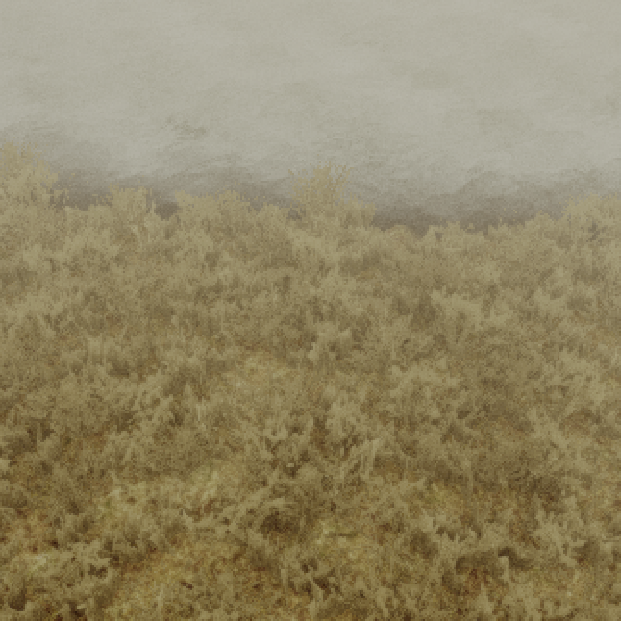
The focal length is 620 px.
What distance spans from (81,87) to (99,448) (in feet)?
28.1

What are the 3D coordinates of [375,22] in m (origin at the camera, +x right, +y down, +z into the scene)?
(1.39, -6.55, 14.40)

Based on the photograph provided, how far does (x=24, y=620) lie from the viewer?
12.1ft

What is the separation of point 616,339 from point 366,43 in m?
9.31

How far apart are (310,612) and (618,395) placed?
10.4ft

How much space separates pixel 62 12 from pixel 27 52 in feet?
10.0

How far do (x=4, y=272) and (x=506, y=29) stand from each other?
12.1m

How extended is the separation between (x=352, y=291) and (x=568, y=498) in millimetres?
2353

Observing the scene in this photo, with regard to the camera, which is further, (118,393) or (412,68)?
(412,68)

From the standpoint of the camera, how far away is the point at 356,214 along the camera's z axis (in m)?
7.44

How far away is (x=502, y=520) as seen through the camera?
4.51 m

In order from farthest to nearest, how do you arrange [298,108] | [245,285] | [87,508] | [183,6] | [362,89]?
[183,6], [362,89], [298,108], [245,285], [87,508]

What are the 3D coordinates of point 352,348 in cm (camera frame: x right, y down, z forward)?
(37, 37, 602)

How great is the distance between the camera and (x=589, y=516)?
483 centimetres

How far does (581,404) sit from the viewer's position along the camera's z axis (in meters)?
5.12

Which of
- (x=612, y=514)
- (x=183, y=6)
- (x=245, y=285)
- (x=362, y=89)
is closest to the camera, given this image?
(x=612, y=514)

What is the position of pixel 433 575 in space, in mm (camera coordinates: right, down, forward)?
(681, 1526, 3647)

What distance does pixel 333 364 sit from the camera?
5.85 meters

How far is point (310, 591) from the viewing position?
4.13 metres

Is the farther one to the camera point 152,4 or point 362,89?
point 152,4

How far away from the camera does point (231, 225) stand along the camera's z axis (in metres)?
7.24

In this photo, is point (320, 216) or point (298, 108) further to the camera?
point (298, 108)

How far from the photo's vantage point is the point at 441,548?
425cm
